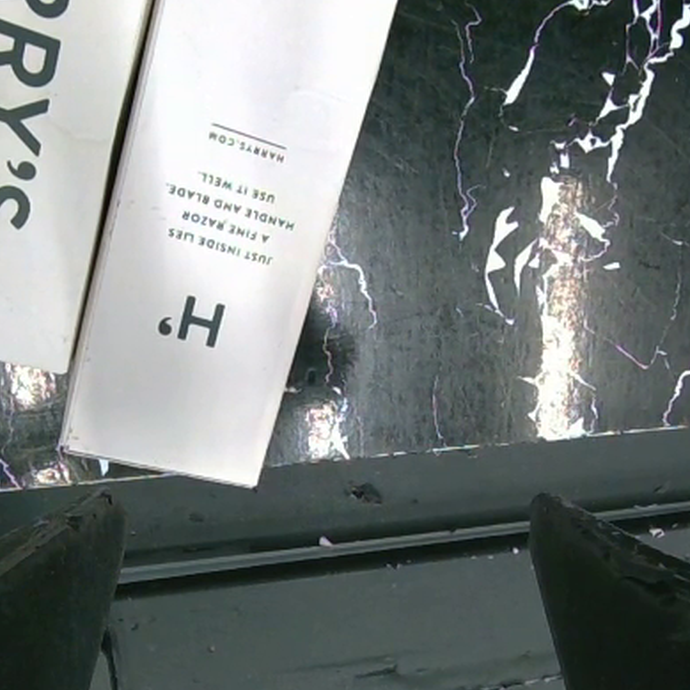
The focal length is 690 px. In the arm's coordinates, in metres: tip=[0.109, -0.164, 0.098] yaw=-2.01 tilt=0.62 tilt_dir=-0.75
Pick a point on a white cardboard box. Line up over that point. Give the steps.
White cardboard box: at (256, 82)
Going straight down, the gripper lands at: (275, 406)
Offset right in the image ≈ -0.008 m
Offset up in the image ≈ 0.093 m
Image right, in the arm's axes = (cos(yaw), sin(yaw)) = (cos(-2.01), sin(-2.01)) = (-0.425, -0.905)
Image up, in the arm's axes = (-sin(yaw), cos(yaw)) = (0.905, -0.425)
Move = offset right × image right + offset up × image up = -0.008 × (-0.425, -0.905) + 0.093 × (0.905, -0.425) = (0.088, -0.032) m
New position = tip + move = (0.109, -0.164) + (0.088, -0.032) = (0.197, -0.196) m
Length of the move = √(0.088² + (-0.032)²) = 0.094 m
Lined up to begin with (within 0.02 m)? 0.094 ≥ 0.02, so no
